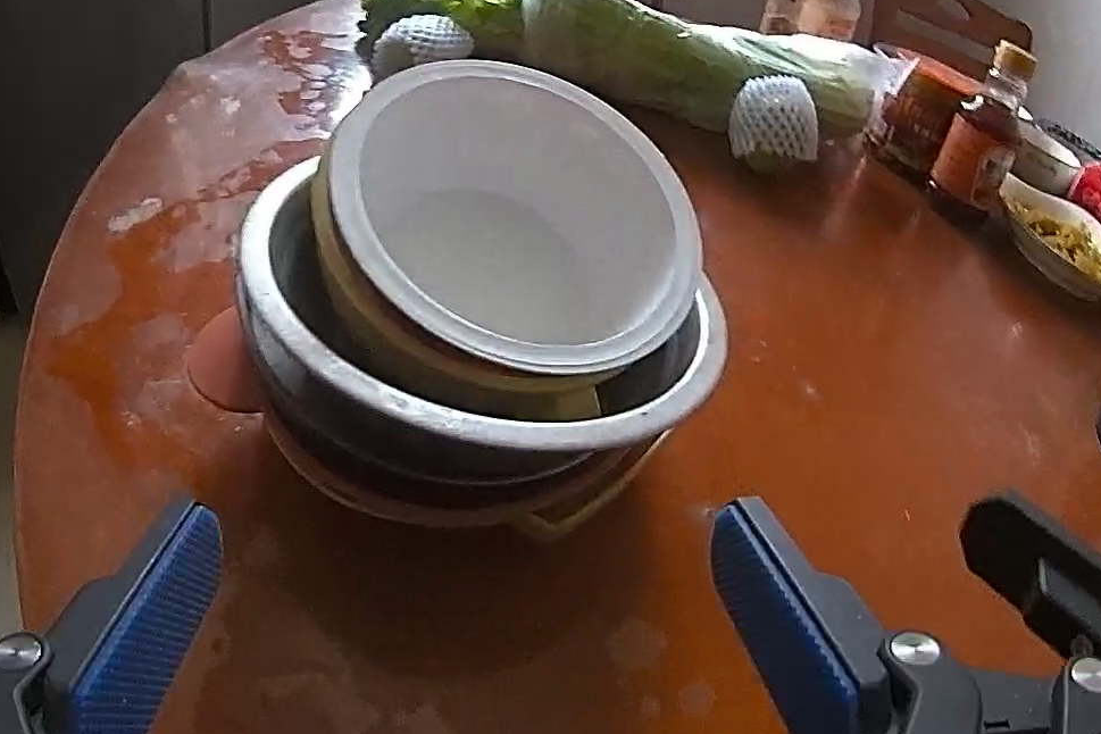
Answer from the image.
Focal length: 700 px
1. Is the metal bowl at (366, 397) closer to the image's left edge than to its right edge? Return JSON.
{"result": "yes"}
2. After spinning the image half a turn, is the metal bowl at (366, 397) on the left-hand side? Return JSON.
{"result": "no"}
